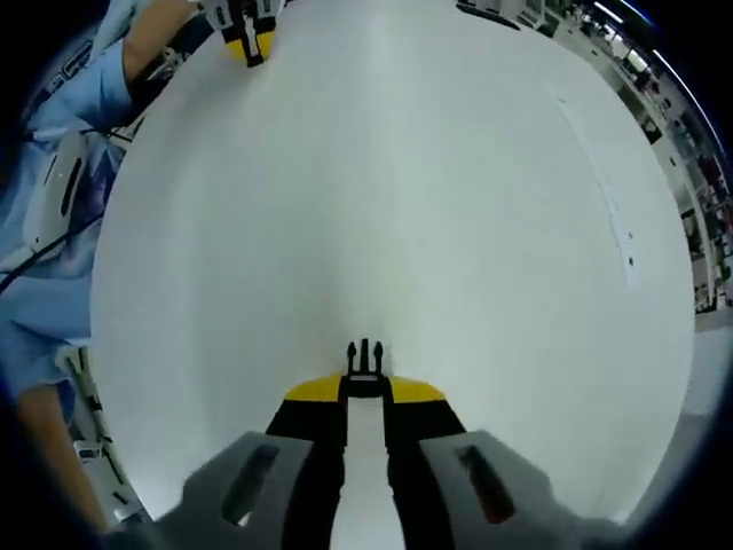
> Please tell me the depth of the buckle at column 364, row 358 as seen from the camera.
5.0 inches.
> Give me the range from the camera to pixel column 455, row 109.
6.6 inches.
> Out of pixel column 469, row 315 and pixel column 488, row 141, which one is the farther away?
Pixel column 488, row 141.
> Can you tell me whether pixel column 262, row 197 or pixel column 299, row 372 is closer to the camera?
Pixel column 299, row 372.
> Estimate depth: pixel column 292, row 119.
6.5 inches.
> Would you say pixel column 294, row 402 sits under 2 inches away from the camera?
Nope.
